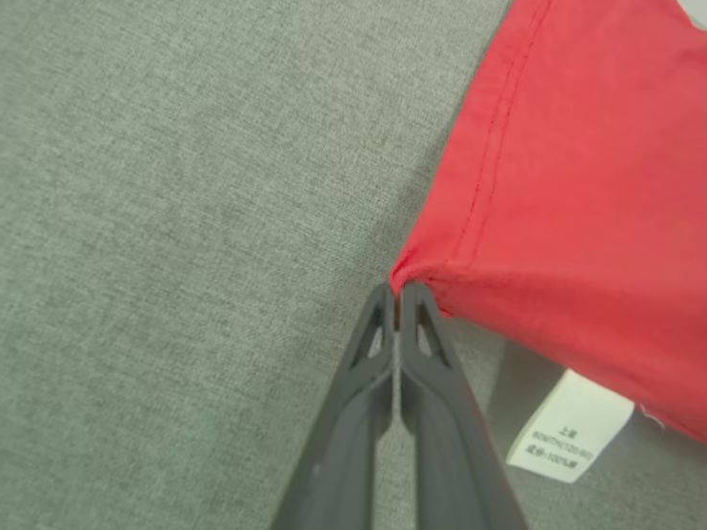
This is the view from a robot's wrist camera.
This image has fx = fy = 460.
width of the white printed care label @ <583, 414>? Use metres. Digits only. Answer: 0.033
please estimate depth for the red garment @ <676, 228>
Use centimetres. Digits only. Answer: 19.2
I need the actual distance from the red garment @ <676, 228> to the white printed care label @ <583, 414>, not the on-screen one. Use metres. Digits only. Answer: 0.105
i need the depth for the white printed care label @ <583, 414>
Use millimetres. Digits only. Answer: 137
